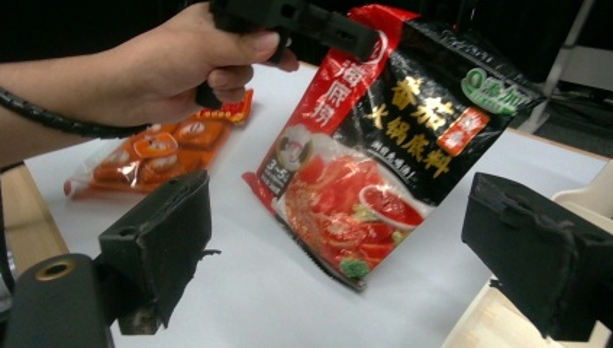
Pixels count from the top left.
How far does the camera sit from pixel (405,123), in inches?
Close to 9.1 in.
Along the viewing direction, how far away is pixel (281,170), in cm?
About 30.5 cm.
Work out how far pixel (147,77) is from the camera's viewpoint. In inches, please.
About 8.8 in.
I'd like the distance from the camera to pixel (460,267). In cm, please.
Around 27.6 cm.
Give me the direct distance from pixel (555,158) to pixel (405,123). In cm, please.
My estimate is 28.0 cm.
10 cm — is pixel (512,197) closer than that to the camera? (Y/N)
Y.
